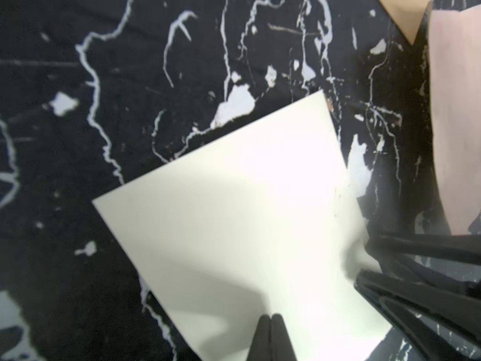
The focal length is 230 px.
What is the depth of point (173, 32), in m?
0.082
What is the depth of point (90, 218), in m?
0.073
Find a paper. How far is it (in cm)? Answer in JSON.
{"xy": [237, 229], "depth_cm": 9.4}
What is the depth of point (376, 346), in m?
0.142
